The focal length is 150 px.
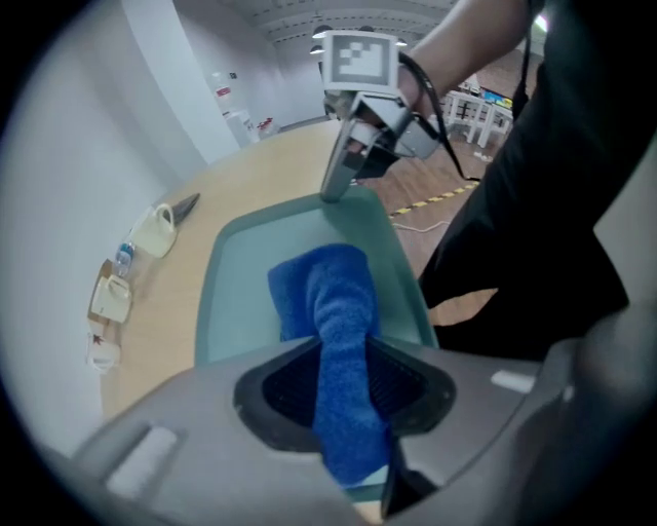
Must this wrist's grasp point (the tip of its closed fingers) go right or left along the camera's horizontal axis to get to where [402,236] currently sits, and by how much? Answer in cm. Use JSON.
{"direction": "right", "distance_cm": 47.0}

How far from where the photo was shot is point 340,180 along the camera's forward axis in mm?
167

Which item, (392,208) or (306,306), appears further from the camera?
(392,208)

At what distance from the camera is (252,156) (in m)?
0.372

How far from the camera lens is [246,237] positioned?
202 millimetres

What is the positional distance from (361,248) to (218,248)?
202 millimetres

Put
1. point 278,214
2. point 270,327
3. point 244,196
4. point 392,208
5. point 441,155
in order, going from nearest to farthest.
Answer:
point 270,327 < point 278,214 < point 244,196 < point 392,208 < point 441,155

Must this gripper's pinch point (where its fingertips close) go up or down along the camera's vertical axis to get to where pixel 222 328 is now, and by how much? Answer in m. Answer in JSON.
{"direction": "down", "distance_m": 0.023}

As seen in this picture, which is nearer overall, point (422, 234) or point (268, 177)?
point (268, 177)

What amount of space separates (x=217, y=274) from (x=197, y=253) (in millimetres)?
89

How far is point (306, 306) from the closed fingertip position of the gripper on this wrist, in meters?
0.034

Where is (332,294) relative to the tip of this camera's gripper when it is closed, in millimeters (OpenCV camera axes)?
(-8, -28, 2)

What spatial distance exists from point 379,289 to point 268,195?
0.236 meters

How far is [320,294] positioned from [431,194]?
144.1 cm

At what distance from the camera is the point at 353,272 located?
0.396 ft

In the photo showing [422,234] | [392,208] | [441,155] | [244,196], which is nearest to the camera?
[244,196]

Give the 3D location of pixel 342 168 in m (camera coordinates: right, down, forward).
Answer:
(0.011, -0.100, 0.155)

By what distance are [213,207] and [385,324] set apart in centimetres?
38.2

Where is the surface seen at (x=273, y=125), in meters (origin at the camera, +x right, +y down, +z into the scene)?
(-0.883, -2.008, 1.793)

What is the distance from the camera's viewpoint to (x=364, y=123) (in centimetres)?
12.1

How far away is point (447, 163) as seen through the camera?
4.281 ft

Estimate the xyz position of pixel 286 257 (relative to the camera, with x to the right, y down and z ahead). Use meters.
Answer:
(-0.052, -0.003, 0.172)

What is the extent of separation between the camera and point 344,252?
0.127 m

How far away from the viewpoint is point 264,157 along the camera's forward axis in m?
0.344

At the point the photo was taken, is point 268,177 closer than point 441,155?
Yes

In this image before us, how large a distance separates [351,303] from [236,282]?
0.143 m

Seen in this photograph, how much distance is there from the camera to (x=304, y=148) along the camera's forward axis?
321 millimetres
